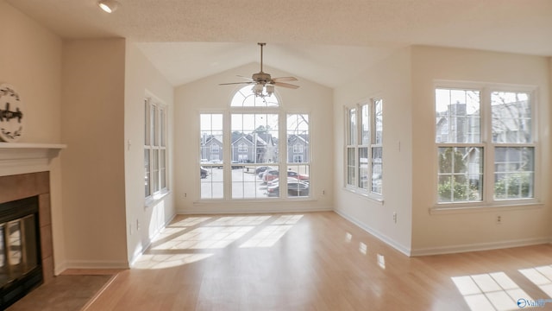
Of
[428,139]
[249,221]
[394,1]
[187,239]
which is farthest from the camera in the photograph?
[249,221]

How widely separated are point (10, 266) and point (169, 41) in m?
2.72

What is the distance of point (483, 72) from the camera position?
3.83 m

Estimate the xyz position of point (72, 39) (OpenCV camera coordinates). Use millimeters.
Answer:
(-2269, -1296, 3256)

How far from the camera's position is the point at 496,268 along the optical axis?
128 inches

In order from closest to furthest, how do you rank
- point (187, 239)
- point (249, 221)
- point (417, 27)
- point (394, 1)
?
point (394, 1)
point (417, 27)
point (187, 239)
point (249, 221)

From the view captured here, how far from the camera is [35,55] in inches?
113

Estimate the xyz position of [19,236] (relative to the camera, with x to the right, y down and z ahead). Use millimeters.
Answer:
(-2407, 756, 2734)

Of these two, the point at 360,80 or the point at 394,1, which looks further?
the point at 360,80

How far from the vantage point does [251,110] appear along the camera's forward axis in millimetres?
6195

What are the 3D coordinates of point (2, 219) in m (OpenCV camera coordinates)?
(-2.35, 0.55, 2.51)

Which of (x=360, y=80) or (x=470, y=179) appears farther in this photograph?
(x=360, y=80)

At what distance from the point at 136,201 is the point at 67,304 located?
1.30m

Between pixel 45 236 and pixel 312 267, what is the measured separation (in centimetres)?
284

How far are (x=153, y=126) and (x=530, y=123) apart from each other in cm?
560

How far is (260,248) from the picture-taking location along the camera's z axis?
3938 millimetres

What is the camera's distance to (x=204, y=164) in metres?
6.13

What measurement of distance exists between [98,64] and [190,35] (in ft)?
3.52

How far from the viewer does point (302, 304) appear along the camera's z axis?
2514 mm

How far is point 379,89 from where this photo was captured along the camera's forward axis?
4.37 m

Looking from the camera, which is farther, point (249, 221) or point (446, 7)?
point (249, 221)

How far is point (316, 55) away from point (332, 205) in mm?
3190

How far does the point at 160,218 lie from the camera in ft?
15.7
